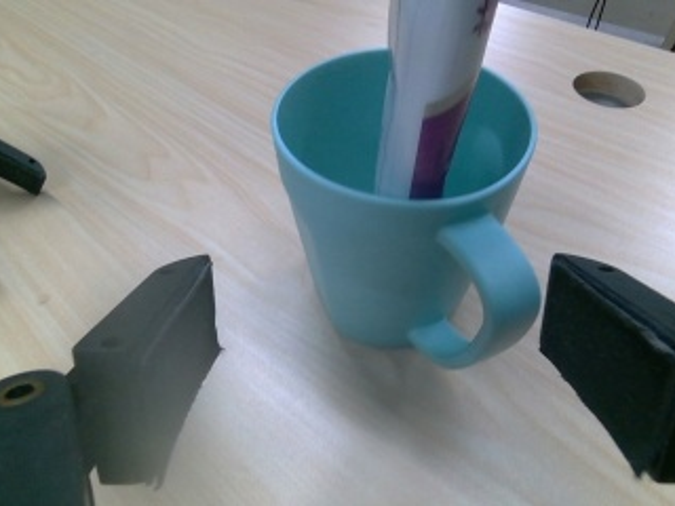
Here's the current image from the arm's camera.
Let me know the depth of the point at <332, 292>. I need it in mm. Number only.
184
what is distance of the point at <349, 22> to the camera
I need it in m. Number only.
0.418
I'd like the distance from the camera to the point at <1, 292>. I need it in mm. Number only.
235
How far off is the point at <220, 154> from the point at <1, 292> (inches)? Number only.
5.7
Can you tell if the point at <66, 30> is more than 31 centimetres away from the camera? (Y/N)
Y
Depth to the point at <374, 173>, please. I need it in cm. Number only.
21.0
